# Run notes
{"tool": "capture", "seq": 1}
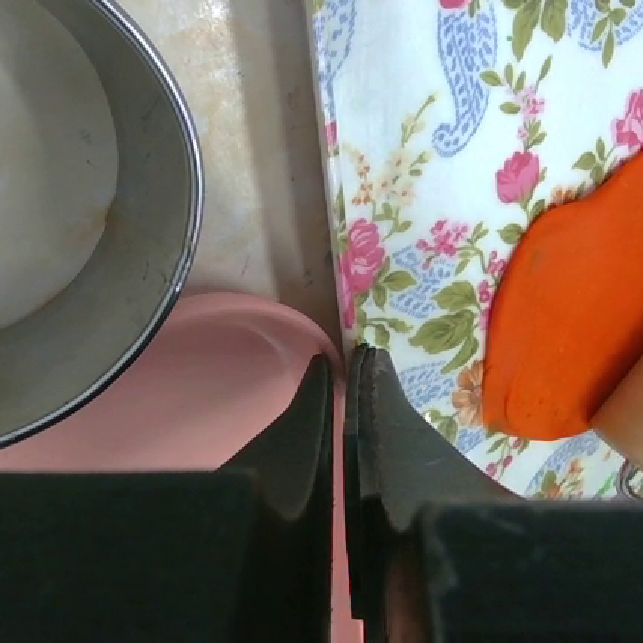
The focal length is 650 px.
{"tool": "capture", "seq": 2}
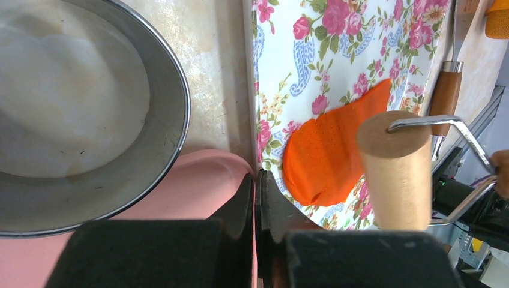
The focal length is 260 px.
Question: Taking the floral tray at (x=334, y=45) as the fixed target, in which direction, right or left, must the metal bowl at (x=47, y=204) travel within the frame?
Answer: Right.

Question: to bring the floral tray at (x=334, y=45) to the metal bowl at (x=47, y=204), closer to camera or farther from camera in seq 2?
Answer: Closer.

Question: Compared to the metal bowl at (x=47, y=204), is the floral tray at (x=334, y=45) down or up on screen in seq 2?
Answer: Up.

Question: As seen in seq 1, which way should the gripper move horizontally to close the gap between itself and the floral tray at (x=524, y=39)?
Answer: Right.

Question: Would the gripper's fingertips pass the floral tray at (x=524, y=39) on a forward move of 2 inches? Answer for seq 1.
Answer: No.

